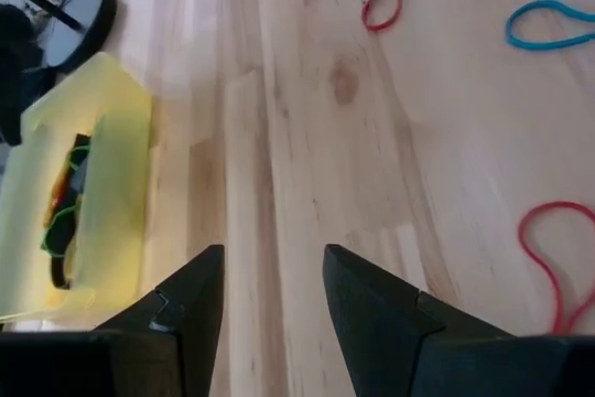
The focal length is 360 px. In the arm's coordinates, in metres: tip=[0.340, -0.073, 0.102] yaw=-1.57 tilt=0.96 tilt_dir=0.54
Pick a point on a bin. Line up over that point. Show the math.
Bin: at (103, 143)
Where the gripper would land: (392, 307)
Offset right in the image ≈ -0.214 m
Offset up in the image ≈ 0.154 m
Image right, in the arm's axes = (cos(yaw), sin(yaw)) = (cos(-1.57), sin(-1.57)) = (0.001, -1.000)
Image up, in the arm's axes = (-sin(yaw), cos(yaw)) = (1.000, 0.001)
Move = offset right * image right + offset up * image up = -0.214 * (0.001, -1.000) + 0.154 * (1.000, 0.001) = (0.154, 0.214) m
Target = tip + move = (0.340, -0.073) + (0.154, 0.214) = (0.494, 0.141) m
Distance to move = sqrt(0.154^2 + 0.214^2) = 0.264 m
Lined up to begin with (within 0.02 m)? 0.264 >= 0.02, so no
